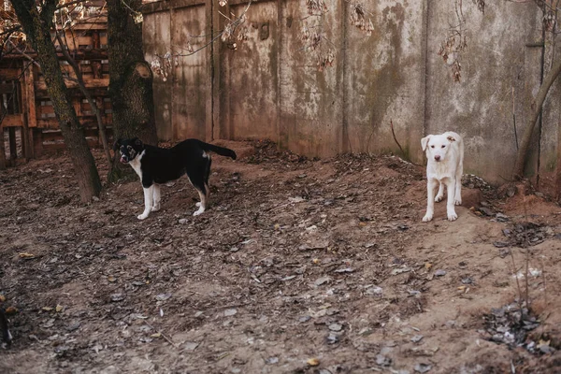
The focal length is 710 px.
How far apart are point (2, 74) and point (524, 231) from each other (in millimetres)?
9999

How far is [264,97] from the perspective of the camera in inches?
451

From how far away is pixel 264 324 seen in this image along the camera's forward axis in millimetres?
5863

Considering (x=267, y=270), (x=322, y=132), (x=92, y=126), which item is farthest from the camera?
(x=92, y=126)

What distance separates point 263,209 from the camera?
8.70m

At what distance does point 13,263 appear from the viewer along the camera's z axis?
7922mm

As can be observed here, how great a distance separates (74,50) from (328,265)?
24.5 feet

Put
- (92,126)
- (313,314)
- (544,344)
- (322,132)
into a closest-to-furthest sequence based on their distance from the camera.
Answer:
(544,344)
(313,314)
(322,132)
(92,126)

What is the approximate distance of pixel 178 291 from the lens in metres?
6.78

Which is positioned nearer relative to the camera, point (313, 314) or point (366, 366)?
point (366, 366)

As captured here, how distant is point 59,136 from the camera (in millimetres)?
14000

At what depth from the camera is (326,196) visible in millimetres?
8820

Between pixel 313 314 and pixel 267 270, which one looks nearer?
pixel 313 314

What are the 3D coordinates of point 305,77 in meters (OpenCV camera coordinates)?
(0.37, -1.64, 10.64)

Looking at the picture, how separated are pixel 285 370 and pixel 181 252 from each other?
296 cm

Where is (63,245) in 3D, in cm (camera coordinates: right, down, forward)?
(-257, 69, 842)

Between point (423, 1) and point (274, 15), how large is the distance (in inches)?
115

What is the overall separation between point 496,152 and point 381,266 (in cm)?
247

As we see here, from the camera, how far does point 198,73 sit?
12.8 metres

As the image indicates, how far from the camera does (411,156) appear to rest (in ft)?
30.3

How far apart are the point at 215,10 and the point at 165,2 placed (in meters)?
1.73

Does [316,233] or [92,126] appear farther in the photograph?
[92,126]

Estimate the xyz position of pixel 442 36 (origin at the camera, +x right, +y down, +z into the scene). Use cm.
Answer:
(197, -182, 866)
